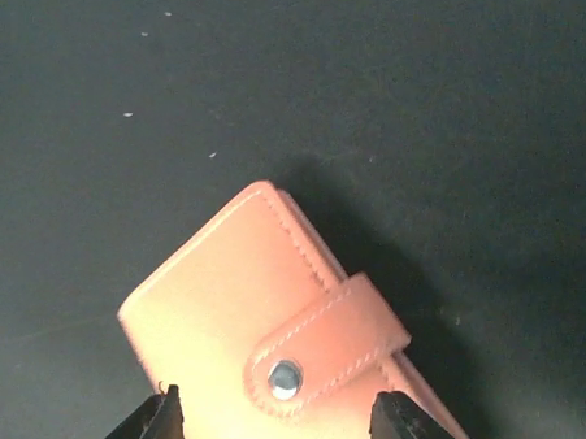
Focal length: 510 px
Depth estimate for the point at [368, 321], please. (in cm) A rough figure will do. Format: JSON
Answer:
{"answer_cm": 13}
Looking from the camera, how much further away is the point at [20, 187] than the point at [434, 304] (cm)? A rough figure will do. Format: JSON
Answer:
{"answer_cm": 9}
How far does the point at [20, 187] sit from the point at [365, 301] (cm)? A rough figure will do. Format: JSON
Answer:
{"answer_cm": 18}
